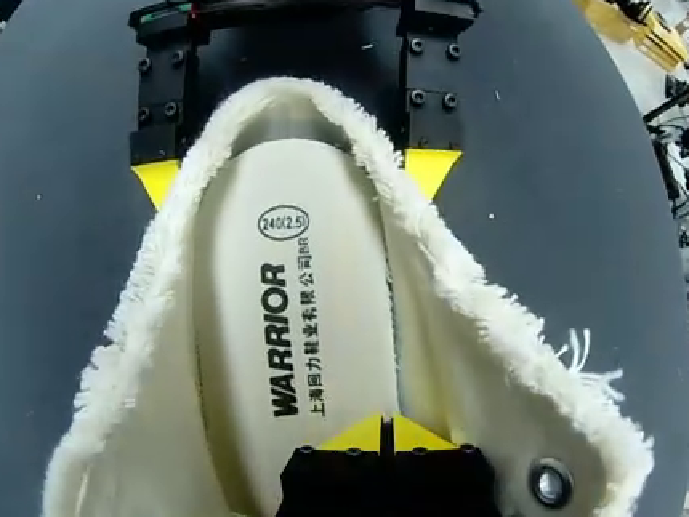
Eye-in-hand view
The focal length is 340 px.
How far off is the surface at (438, 442) from whoever took this picture? (in millimetres) Number only. Answer: 78
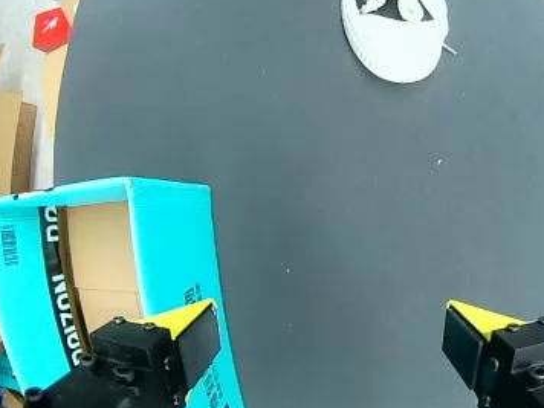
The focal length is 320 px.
How far off is the box @ (104, 249) from whoever took this picture? (in millimetres) Number only. Answer: 351
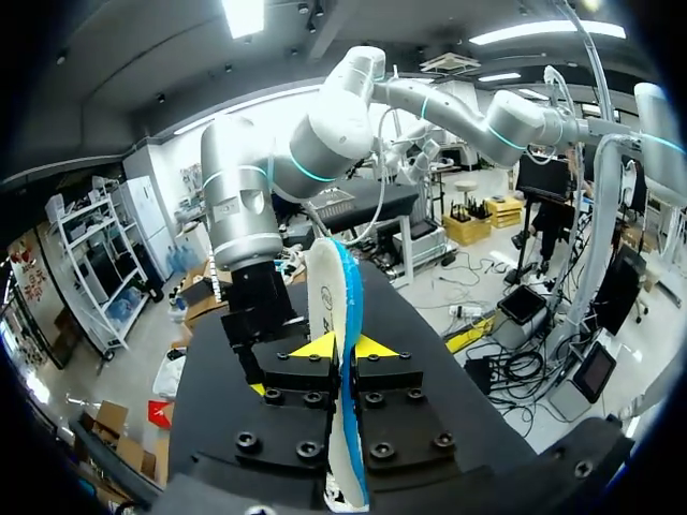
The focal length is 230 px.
How far off is the surface at (449, 296) from whoever took this picture? (in millimetres) Number only. Answer: 1574
